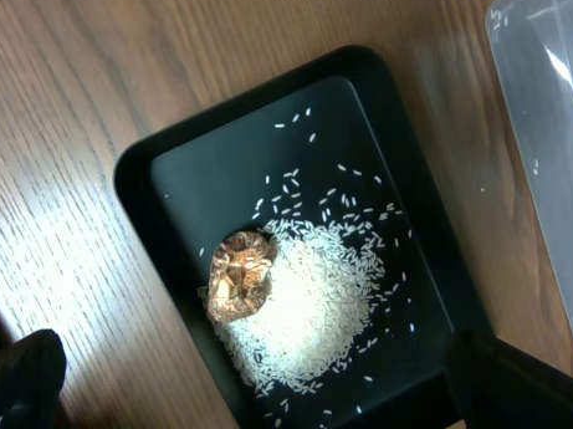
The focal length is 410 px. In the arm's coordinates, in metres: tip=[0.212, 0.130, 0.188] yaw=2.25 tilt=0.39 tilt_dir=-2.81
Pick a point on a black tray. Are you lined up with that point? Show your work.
Black tray: at (193, 172)
Spot straight below the gripper: (215, 228)
Error right in the image ≈ -0.016 m
Error up in the image ≈ 0.040 m
Image right, in the arm's axes = (cos(yaw), sin(yaw)) = (cos(2.25), sin(2.25)) = (-0.628, 0.778)
Image up, in the arm's axes = (-sin(yaw), cos(yaw)) = (-0.778, -0.628)
Move = error right × image right + error up × image up = -0.016 × (-0.628, 0.778) + 0.040 × (-0.778, -0.628) = (-0.021, -0.038) m
New position = tip + move = (0.212, 0.130) + (-0.021, -0.038) = (0.191, 0.092) m
Length of the move = √((-0.021)² + (-0.038)²) = 0.043 m
Lined up (within 0.02 m)? 0.043 ≥ 0.02, so no
